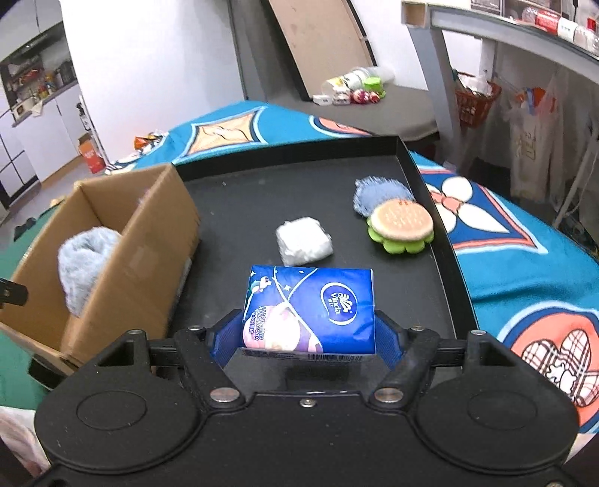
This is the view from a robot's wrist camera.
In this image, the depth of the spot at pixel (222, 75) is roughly 50.0 in.
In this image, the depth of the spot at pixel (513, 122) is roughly 17.0 in.
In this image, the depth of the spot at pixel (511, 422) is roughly 1.5 in.
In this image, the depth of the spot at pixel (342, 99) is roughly 23.2 in.
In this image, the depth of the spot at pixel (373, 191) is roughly 10.4 in.
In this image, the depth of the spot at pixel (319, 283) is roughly 4.9 in.
